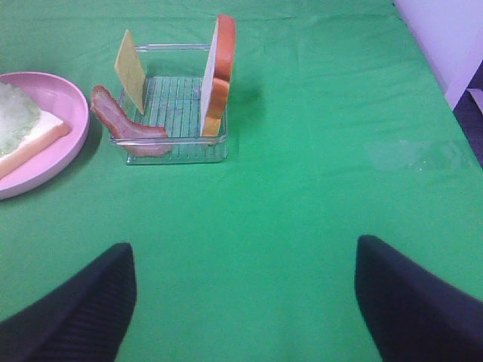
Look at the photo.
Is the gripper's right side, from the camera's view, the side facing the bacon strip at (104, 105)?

no

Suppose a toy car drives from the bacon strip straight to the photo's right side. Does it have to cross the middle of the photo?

yes

